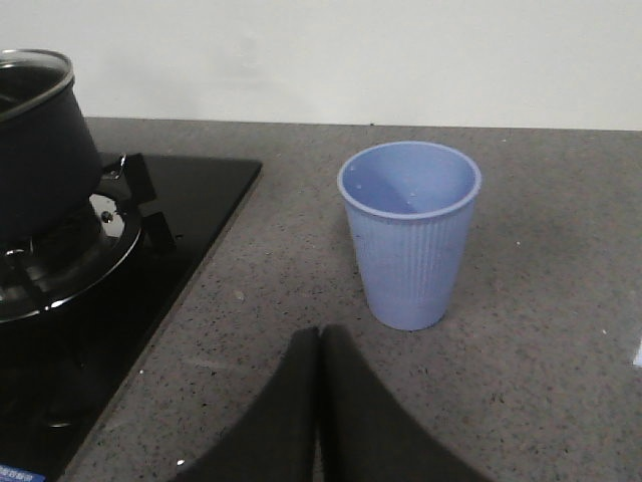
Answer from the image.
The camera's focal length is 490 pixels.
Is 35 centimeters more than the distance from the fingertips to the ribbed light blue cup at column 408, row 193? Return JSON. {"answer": true}
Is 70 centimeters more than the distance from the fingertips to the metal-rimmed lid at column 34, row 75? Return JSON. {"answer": true}
